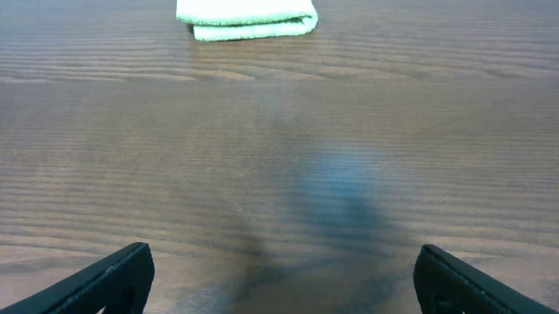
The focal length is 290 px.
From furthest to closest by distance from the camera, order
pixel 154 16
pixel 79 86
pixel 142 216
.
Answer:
1. pixel 154 16
2. pixel 79 86
3. pixel 142 216

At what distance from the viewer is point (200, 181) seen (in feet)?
0.748

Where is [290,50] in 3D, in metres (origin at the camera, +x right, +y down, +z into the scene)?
(0.012, -0.120, 0.321)

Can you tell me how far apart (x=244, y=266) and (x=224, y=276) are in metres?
0.014

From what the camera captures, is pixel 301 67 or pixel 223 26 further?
pixel 223 26

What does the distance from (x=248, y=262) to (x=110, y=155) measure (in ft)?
0.505

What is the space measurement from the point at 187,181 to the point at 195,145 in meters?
0.036

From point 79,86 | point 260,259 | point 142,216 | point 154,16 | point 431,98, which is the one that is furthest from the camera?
point 154,16

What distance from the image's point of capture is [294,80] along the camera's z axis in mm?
293

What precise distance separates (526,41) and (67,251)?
48.9cm

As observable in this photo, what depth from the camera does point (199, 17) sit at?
0.308 m

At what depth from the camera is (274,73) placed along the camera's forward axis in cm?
30.0

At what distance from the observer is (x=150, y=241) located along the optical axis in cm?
20.2

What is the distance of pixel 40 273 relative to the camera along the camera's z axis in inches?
7.54

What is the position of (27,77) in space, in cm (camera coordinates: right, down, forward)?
(-27.2, -8.6, 30.8)

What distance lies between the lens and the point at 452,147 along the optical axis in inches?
9.44

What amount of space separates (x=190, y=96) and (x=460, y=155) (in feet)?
0.823

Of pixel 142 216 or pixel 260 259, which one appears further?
pixel 142 216

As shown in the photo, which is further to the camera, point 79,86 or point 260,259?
point 79,86

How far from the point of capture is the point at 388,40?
0.327 metres

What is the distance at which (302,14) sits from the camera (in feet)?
1.053

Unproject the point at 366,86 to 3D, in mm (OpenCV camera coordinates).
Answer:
(87, -70, 285)

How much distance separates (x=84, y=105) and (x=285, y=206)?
226 mm
